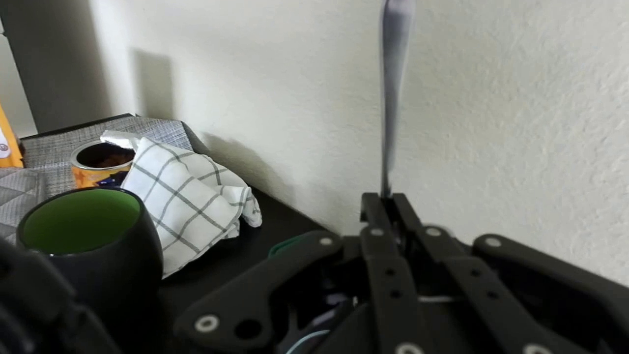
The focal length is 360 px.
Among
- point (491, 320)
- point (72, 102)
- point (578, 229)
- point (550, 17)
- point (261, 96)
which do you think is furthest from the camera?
point (72, 102)

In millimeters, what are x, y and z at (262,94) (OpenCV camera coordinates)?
(-73, -112, 482)

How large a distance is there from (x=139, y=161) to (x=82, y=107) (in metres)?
0.591

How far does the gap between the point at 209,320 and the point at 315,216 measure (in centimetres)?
41.8

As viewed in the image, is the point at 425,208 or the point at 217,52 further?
the point at 217,52

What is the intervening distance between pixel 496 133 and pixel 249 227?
0.310 metres

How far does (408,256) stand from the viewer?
0.437 ft

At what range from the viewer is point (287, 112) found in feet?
1.529

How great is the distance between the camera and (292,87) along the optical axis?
445 mm

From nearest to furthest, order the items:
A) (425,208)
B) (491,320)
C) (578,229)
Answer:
(491,320)
(578,229)
(425,208)

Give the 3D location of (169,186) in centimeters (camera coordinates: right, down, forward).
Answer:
(-17.4, 0.9, 42.6)

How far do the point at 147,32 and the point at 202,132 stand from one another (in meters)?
0.190

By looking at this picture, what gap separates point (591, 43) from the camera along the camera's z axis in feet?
0.845

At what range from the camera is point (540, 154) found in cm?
30.2

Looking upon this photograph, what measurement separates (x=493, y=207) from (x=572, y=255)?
74 mm

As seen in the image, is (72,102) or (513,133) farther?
(72,102)

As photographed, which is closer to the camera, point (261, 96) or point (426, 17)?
point (426, 17)

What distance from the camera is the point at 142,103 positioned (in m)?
0.695

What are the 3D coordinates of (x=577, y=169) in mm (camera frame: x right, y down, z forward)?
(209, -7, 290)

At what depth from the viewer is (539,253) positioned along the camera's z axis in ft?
0.379

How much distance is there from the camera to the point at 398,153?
0.384 metres

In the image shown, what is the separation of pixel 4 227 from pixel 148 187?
0.156m

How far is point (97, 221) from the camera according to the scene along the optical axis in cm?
30.3
